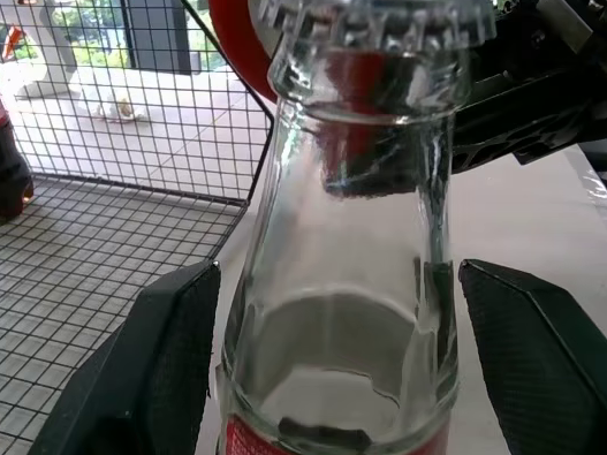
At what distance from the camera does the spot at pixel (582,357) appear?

approx. 2.5 in

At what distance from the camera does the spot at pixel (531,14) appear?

approx. 5.0 in

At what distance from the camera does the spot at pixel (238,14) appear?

approx. 2.9 in

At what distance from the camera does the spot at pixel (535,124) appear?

approx. 4.8 in

